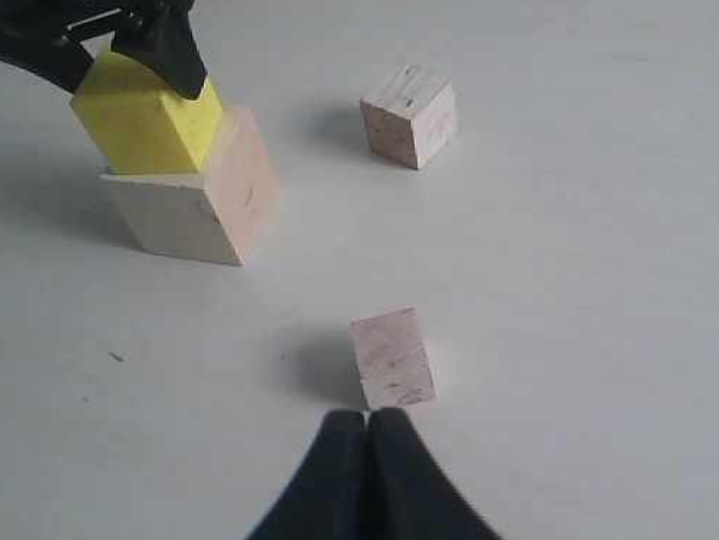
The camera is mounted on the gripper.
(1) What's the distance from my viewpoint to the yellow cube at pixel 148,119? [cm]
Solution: 41.8 cm.
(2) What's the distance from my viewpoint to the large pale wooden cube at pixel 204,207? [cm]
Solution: 45.4 cm.
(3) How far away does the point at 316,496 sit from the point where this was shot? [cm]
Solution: 8.8 cm.
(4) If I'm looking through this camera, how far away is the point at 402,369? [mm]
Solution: 385 mm.
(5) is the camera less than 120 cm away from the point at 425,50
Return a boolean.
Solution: True
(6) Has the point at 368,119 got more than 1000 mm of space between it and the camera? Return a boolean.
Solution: False
